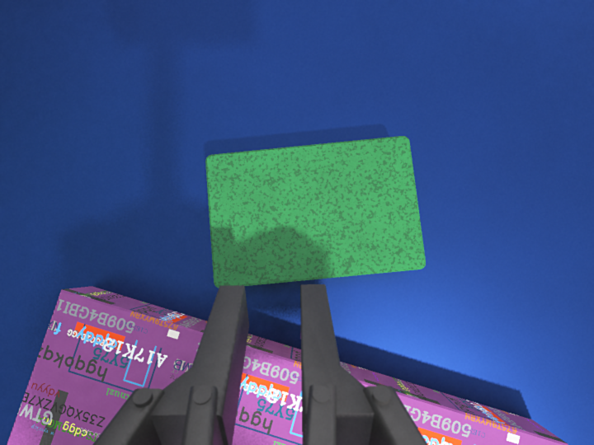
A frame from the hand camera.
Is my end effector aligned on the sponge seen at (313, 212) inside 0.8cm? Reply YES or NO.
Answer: NO
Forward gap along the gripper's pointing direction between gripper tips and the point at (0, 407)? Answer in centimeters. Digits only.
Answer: 1.2
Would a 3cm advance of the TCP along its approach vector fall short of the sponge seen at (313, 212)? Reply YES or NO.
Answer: YES
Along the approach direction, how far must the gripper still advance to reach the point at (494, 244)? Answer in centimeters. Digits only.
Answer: 6.1
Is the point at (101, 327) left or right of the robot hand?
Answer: left
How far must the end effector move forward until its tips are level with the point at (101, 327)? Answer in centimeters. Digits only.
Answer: 1.9
